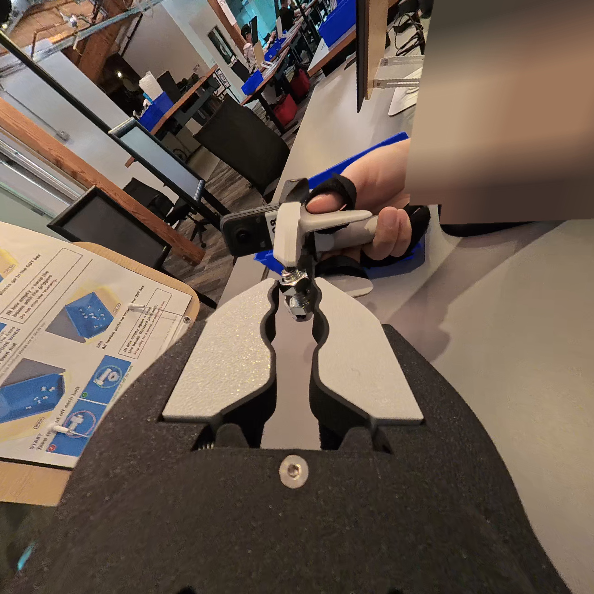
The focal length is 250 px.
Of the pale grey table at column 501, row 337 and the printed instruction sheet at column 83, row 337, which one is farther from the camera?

printed instruction sheet

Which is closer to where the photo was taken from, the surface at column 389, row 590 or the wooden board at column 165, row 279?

surface at column 389, row 590

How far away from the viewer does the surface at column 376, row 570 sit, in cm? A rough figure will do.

4

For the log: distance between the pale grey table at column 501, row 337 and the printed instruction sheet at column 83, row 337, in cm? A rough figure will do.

55

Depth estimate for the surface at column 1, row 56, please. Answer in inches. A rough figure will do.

128

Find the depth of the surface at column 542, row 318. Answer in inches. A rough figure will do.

10

